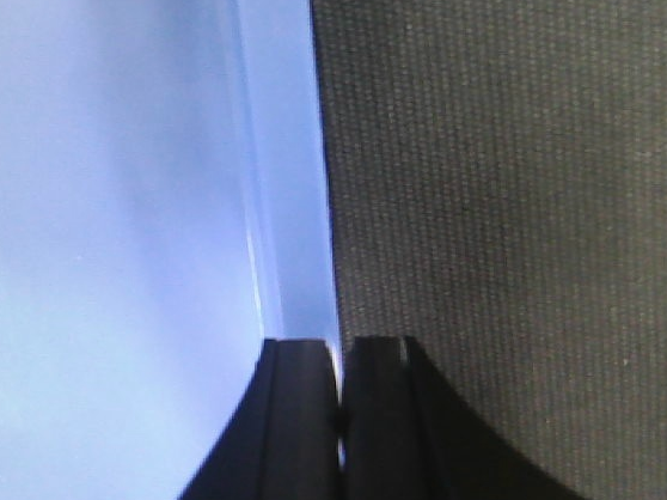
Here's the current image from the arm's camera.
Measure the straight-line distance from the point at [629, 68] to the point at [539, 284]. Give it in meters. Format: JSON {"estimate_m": 0.058}
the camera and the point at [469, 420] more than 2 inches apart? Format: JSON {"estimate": true}
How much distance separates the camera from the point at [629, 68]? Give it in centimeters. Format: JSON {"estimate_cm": 14.1}
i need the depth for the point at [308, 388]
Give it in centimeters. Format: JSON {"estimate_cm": 9.6}
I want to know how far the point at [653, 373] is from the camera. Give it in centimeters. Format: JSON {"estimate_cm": 16.6}
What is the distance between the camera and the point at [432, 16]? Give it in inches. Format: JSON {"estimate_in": 5.5}
